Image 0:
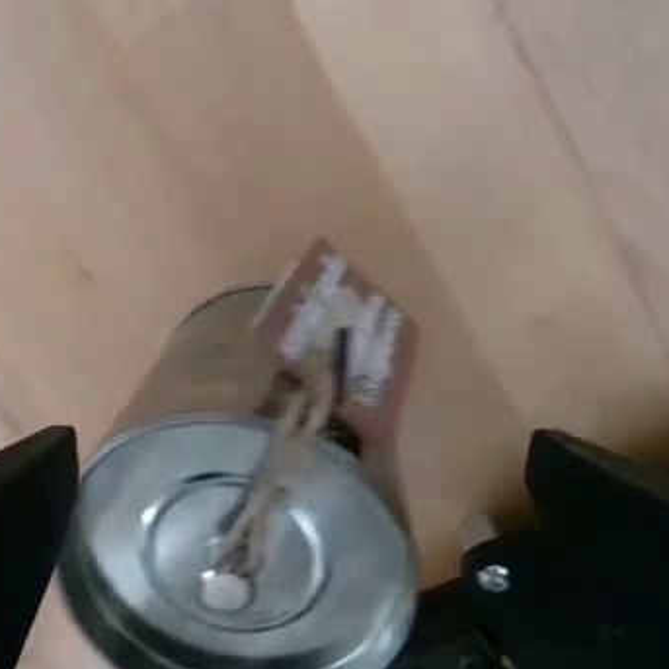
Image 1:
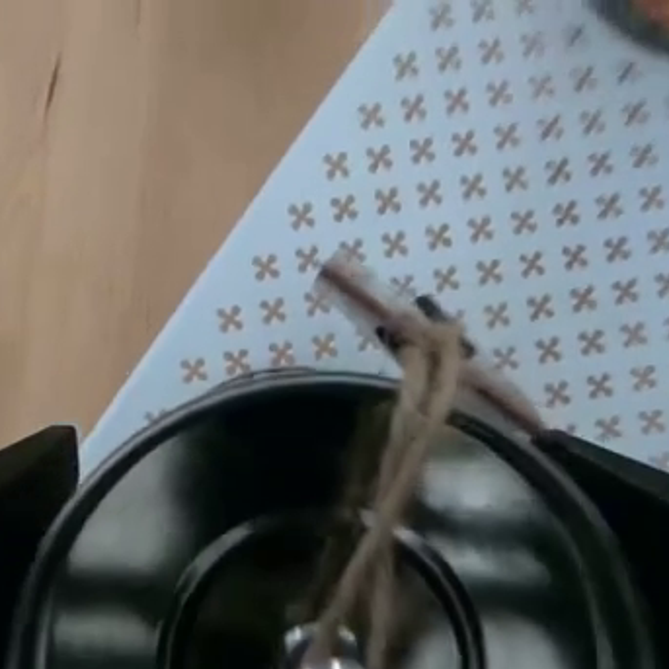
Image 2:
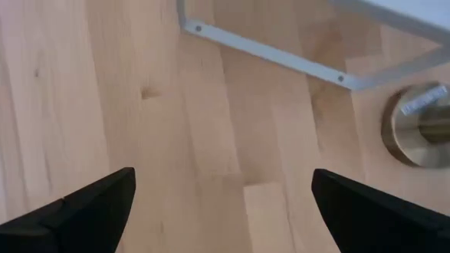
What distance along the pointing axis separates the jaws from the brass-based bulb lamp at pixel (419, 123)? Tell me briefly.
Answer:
The brass-based bulb lamp at pixel (419, 123): 16.1 cm.
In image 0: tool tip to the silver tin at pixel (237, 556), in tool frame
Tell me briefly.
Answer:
Estimate: 1.3 cm to the left, 2.7 cm down and 0.7 cm forward.
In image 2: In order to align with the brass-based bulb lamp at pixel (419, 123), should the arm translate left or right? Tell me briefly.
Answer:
From what I can see, right.
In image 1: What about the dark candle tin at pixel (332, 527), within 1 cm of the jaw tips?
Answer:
no
